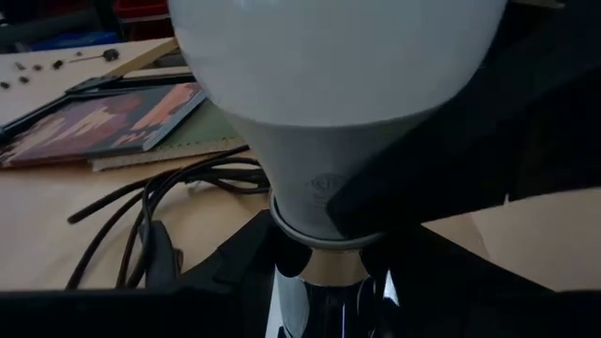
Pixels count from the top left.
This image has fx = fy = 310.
distance gripper fingertips→the bulb seen at (339, 84)?
a: 4cm b: 7cm
b
